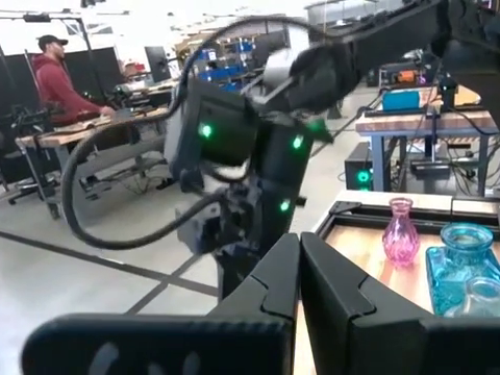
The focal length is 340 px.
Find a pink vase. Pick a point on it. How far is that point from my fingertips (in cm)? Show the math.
Where the fingertips would meet: at (302, 249), depth ≈ 11.0 cm
Pink vase: at (399, 238), depth ≈ 55.7 cm
Ahead = object depth - fingertip depth = 55.7 - 11.0 = 44.7 cm
Right of the fingertips ≈ 20.3 cm
Down from the fingertips ≈ 6.0 cm
Straight-line distance = √(ahead² + right² + down²) = √(44.7² + 20.3² + 6.0²) = 49.5 cm
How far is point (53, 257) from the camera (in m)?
2.626
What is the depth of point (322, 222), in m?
0.718
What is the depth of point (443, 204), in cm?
71.3
